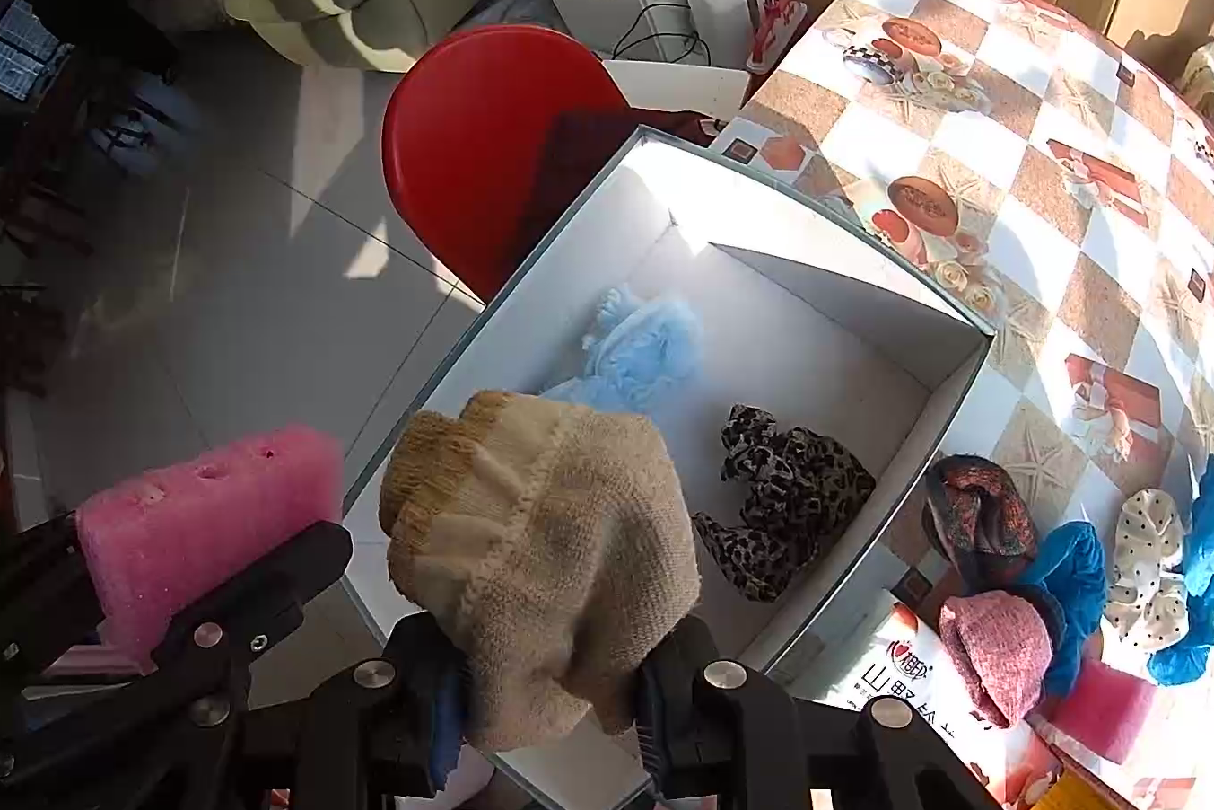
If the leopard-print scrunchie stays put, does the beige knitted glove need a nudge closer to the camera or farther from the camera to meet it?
farther
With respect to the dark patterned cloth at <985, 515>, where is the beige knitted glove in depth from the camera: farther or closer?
closer
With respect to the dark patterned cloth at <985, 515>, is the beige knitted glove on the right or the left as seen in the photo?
left
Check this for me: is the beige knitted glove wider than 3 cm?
yes
